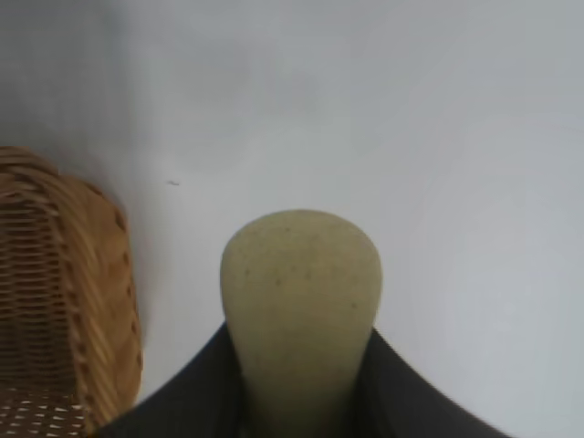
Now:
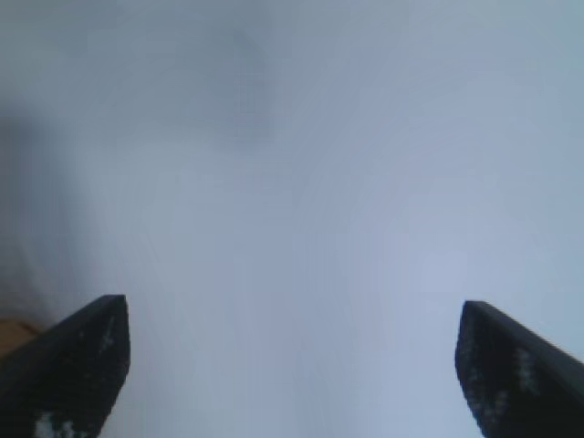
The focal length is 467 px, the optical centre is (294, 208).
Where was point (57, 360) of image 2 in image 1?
on the gripper
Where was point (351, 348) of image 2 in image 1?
[403, 230]
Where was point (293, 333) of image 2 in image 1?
[341, 211]
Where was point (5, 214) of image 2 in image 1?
[58, 71]
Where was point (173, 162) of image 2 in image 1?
[226, 19]
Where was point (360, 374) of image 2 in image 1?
[411, 259]
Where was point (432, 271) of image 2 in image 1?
[499, 148]
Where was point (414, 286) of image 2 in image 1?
[478, 164]
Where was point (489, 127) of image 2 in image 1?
out of view
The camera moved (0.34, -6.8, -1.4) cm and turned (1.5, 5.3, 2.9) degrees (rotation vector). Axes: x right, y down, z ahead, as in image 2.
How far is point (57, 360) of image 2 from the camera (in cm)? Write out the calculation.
Same point in image 1: it moves with the camera, so can't triangulate
Depth ≈ 8.7 cm
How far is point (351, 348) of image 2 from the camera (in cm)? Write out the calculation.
Same point in image 1: (403, 230)
Lens distortion: small
Corrected for the turn = (403, 230) rotated by (-1.5, -5.3, -2.9) degrees = (360, 237)
Disparity in y = 237 − 348 = -111 px
Pixels from centre = 237 − 208 = 29 px
Depth = (focal length × move down − pixels from centre × move ahead) ÷ disparity = (467 × (-6.8) − 29 × (-1.4)) ÷ (-111) = (-3175.6 − (-40.6)) ÷ (-111) = -3135 ÷ (-111) = 28.2 cm
